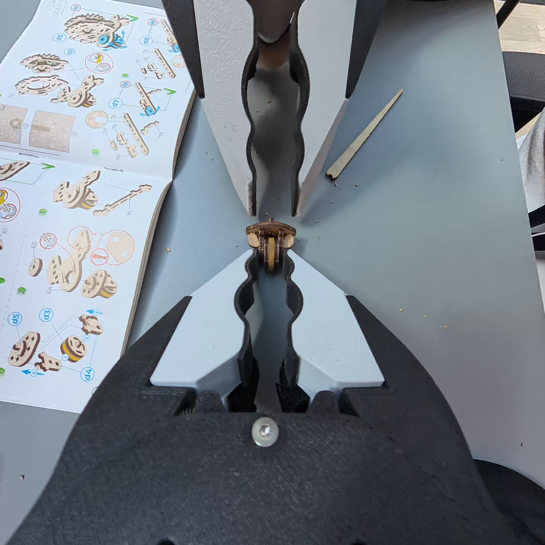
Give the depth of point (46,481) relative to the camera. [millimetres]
124

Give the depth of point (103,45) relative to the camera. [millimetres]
182

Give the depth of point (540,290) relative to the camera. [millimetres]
161

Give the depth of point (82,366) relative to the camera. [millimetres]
133

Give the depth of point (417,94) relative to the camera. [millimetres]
191

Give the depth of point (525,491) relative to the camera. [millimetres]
122

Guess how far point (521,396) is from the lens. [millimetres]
146

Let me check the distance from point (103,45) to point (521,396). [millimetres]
393

